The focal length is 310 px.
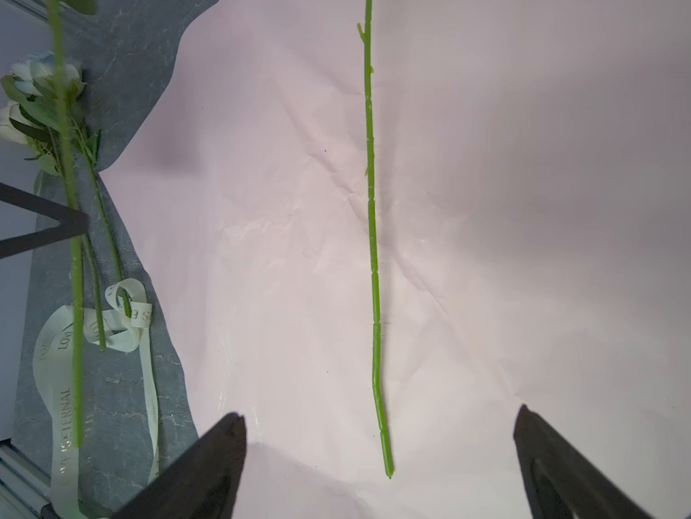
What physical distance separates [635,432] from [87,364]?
599mm

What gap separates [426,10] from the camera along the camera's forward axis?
0.753ft

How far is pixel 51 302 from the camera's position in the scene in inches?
21.30

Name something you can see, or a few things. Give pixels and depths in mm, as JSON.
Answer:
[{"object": "long cream printed ribbon", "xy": [60, 370], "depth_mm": 476}]

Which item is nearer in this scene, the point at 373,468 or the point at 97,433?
the point at 373,468

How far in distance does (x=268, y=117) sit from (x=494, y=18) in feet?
0.689

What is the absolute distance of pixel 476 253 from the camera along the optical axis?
19.9 centimetres

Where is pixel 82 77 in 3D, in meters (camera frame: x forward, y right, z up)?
(0.525, -0.405, 0.265)

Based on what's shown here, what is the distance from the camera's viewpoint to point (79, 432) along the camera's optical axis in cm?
46.2

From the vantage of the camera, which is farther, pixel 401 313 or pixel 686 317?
pixel 401 313

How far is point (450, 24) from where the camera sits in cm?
21.8

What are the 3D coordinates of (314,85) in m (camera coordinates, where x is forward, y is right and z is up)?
(0.282, -0.026, 0.148)

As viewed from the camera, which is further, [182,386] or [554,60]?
[182,386]

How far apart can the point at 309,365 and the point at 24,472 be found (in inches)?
22.93

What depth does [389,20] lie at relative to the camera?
246 mm

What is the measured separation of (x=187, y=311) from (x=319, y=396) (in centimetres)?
18.6

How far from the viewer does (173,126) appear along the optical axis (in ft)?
1.294

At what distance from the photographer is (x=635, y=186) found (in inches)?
6.12
